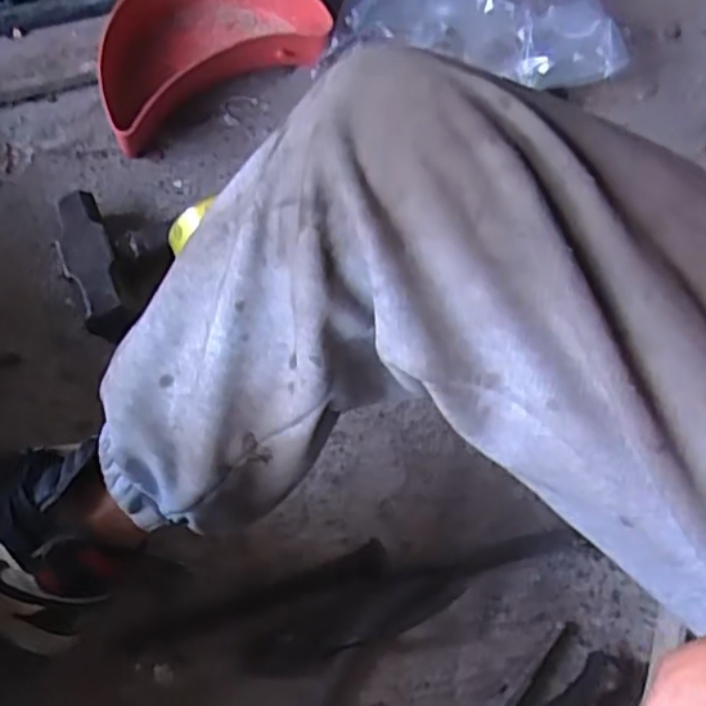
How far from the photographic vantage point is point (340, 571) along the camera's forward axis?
671 millimetres

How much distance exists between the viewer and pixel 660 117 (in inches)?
35.78

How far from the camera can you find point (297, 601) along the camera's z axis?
2.164 ft

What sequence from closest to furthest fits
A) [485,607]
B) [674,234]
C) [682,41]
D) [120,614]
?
[674,234] < [120,614] < [485,607] < [682,41]

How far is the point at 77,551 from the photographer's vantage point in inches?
20.41

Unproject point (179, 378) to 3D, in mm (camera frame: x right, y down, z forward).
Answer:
(-111, 17, 477)

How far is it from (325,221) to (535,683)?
46.2 centimetres

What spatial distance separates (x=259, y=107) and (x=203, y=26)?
0.10 metres

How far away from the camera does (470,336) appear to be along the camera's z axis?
0.41 meters

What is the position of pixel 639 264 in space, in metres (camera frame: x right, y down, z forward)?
(0.126, -0.039, 0.369)

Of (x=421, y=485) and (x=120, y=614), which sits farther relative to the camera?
(x=421, y=485)

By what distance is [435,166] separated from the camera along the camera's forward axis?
14.77 inches

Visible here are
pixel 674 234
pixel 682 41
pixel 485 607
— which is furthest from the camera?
pixel 682 41

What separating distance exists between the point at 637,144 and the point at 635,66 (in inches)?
23.34

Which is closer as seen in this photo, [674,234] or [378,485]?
[674,234]

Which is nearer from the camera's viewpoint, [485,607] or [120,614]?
[120,614]

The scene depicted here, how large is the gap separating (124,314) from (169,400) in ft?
0.80

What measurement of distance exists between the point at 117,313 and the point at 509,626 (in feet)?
1.48

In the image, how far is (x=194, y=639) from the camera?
635 mm

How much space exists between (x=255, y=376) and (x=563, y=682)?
0.42 meters

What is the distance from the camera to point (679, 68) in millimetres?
927

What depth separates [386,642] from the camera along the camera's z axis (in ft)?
2.16

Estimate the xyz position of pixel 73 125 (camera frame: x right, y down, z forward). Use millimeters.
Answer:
(-300, -243, 805)
